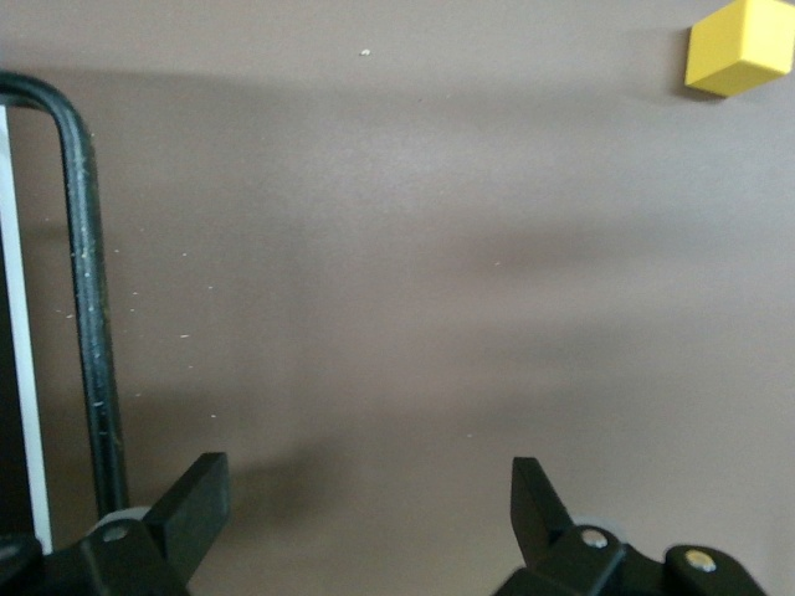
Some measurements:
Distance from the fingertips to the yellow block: 40.8 cm.
